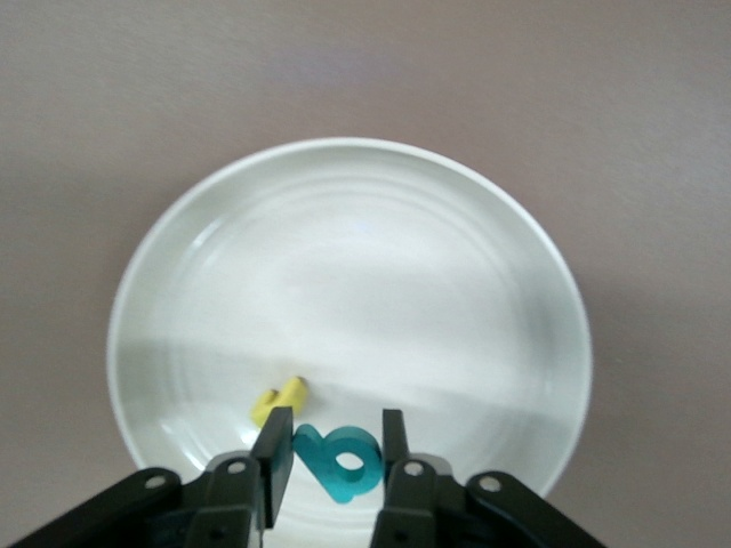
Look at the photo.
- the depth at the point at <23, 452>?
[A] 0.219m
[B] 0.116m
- [A] 0.219m
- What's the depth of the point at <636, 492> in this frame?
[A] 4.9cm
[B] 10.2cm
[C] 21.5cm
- [C] 21.5cm
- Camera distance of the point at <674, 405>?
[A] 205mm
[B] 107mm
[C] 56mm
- [A] 205mm
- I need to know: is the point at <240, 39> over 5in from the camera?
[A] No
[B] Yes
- [B] Yes
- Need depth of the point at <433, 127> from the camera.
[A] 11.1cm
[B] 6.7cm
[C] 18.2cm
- [C] 18.2cm
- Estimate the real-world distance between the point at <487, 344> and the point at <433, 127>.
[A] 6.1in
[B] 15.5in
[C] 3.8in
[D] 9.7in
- [C] 3.8in
